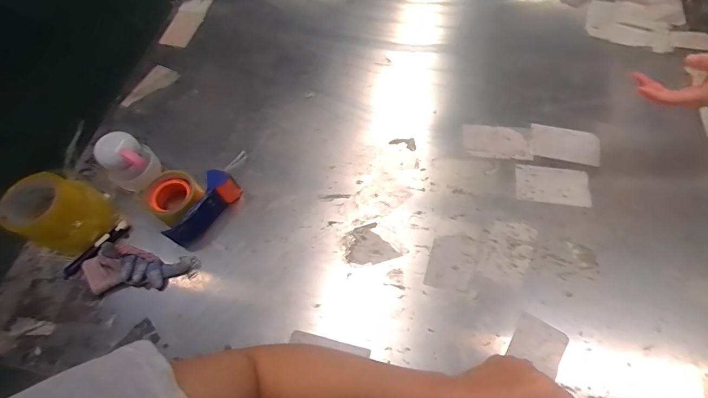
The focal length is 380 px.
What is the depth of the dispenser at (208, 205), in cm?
64.5
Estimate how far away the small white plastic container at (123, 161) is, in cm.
62.1
